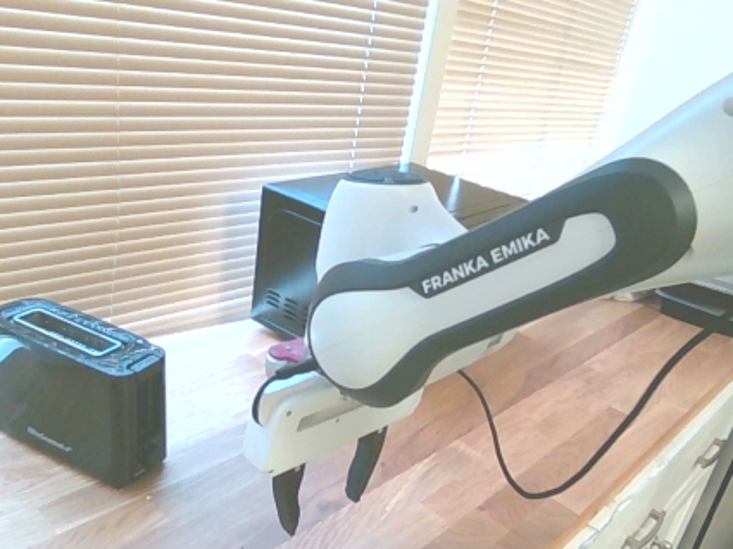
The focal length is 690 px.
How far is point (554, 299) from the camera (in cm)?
37.1
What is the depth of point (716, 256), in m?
0.351
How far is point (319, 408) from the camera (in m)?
0.595
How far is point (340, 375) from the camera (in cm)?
45.0
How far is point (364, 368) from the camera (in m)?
0.436
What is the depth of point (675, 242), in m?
0.341
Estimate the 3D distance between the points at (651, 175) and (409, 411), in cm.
40.4
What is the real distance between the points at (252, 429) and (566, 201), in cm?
33.2
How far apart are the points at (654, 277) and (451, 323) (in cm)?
11.3
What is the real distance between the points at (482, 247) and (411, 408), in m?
0.336
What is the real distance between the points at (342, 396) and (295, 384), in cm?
4.7
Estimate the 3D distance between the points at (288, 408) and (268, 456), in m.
0.046
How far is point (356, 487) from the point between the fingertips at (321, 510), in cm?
4.3
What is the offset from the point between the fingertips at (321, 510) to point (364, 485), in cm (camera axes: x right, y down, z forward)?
4.3, -2.1, 1.6
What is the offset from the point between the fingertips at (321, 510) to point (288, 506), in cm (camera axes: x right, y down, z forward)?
-2.7, -1.8, -5.5
